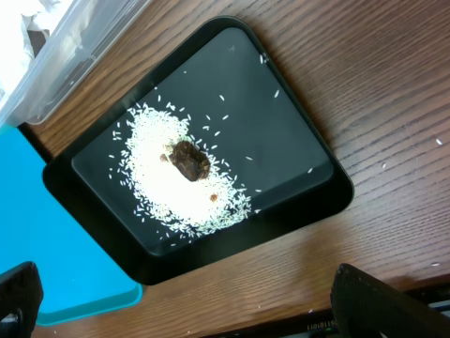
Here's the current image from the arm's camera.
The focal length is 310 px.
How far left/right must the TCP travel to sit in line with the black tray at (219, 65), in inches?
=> It comes to 1.1 in to the right.
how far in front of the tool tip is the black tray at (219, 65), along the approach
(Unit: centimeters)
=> 20.4 cm in the pointing direction.
